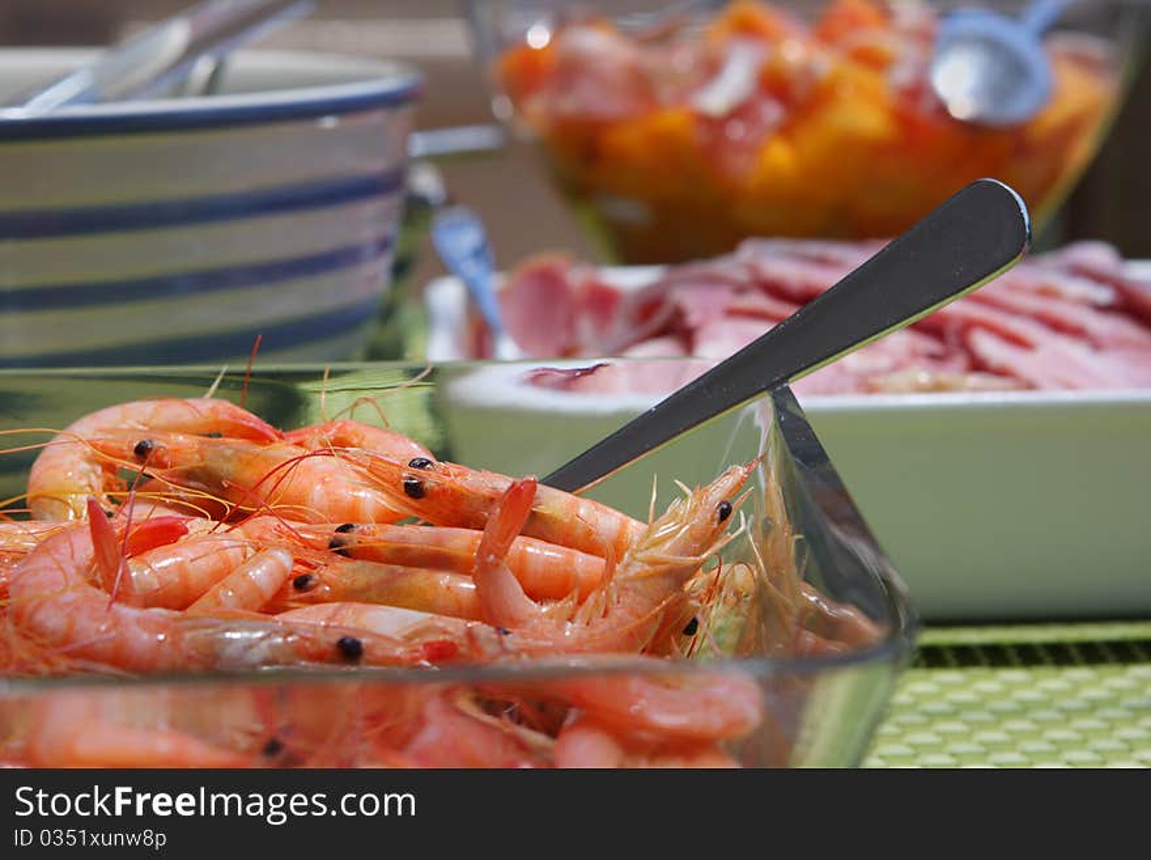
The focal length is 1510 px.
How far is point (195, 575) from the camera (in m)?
0.42
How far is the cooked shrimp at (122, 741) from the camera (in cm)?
30.7
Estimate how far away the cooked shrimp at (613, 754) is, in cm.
31.7
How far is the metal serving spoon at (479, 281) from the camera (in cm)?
91.6
